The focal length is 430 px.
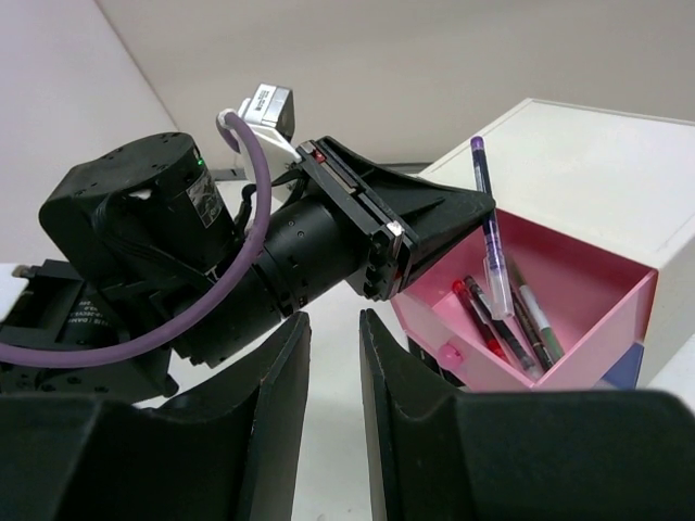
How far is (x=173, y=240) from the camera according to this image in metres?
0.19

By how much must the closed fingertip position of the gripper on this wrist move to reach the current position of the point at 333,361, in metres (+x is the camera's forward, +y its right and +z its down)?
(0.348, -0.013, 0.094)

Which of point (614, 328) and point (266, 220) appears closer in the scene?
point (266, 220)

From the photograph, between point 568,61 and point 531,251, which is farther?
point 568,61

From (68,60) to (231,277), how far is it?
31.76 inches

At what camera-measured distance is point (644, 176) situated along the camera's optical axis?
1.072 feet

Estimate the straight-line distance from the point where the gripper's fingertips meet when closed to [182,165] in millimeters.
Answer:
91

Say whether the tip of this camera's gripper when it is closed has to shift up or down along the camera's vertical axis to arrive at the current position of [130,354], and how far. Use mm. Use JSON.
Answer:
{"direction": "down", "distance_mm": 20}

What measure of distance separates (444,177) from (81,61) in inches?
29.20

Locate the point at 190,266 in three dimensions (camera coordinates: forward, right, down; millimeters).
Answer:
(197, -73, 1)

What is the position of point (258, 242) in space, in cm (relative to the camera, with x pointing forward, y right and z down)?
(19.7, -4.1, -1.0)

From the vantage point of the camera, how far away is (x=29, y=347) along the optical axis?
0.637 feet

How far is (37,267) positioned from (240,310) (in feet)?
0.37

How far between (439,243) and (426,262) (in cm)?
1.4

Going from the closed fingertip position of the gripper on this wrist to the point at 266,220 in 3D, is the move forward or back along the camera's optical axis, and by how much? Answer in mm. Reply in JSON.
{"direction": "forward", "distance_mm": 50}

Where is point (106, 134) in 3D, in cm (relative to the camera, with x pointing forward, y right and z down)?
(82.1, -46.9, -25.1)

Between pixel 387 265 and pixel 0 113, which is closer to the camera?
pixel 387 265

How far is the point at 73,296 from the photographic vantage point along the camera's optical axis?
8.51 inches

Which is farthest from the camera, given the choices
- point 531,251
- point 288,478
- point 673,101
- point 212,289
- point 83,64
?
point 83,64

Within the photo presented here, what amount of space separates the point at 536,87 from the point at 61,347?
0.63 m

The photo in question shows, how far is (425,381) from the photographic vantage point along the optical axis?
84mm

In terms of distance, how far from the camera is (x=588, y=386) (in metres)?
0.30

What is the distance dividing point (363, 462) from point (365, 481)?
1.7cm

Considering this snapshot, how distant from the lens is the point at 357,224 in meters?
0.23

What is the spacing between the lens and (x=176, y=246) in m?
0.19

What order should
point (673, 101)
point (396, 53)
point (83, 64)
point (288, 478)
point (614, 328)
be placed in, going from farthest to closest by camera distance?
point (83, 64) → point (396, 53) → point (673, 101) → point (614, 328) → point (288, 478)

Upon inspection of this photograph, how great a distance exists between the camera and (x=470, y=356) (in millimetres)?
296
